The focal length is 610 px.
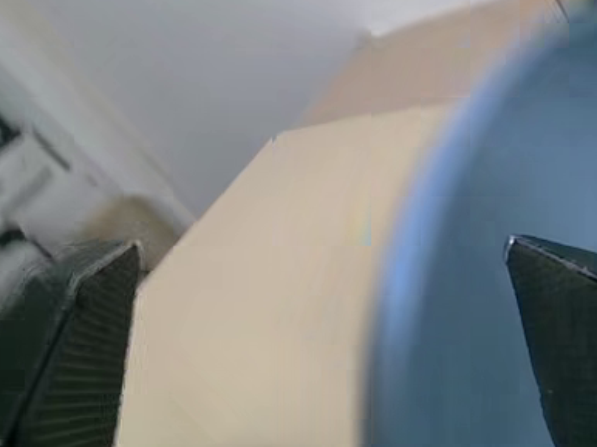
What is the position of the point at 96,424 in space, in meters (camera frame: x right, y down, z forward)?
(-0.026, 0.026, 0.076)

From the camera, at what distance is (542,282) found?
94 mm

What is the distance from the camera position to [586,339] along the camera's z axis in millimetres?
81

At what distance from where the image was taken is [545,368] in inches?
3.68

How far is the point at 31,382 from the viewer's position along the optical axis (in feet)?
0.196

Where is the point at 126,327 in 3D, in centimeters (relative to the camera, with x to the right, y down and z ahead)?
(-2.7, 1.6, 9.3)

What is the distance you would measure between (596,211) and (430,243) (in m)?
0.072

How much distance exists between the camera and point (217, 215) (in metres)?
0.752

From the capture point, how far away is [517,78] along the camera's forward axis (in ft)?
0.410

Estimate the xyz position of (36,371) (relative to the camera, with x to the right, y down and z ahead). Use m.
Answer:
(-0.027, 0.015, 0.061)

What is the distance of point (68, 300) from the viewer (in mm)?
70

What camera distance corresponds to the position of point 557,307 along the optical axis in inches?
3.51

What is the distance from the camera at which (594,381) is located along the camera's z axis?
79mm
